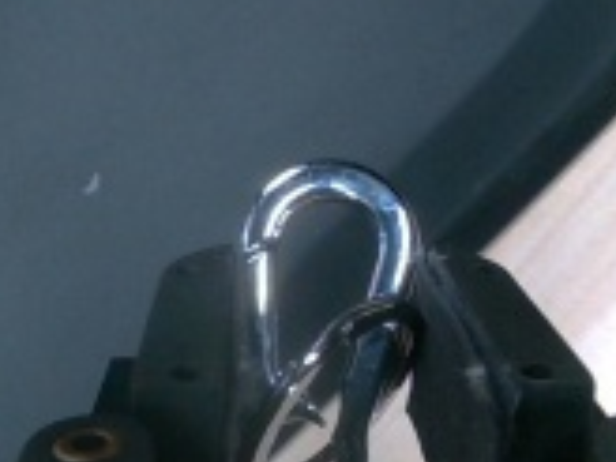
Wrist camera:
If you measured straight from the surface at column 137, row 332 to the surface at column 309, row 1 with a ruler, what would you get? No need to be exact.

8 centimeters

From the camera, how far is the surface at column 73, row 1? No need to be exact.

16 centimeters

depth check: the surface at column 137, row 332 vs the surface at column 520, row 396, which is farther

the surface at column 137, row 332

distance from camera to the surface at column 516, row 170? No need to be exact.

17 centimeters

